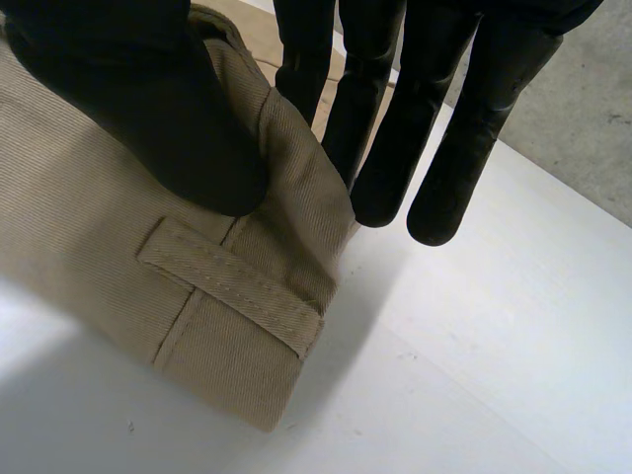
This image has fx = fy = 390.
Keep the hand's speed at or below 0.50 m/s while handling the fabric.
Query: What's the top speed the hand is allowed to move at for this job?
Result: The hand may move at up to 0.50 m/s.
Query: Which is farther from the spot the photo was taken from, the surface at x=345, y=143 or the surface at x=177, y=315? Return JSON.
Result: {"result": "surface at x=345, y=143"}
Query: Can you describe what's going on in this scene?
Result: A black robot hand is reaching over a tan garment or piece of cloth with visible seams and a stitched strip. The cloth lies on a smooth white surface, and a grey floor shows in the upper right corner.
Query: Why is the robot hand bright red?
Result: It isn't red; it's black.
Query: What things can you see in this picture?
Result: A black robot hand, a tan piece of fabric with a stitched strip, a white surface and a grey floor.
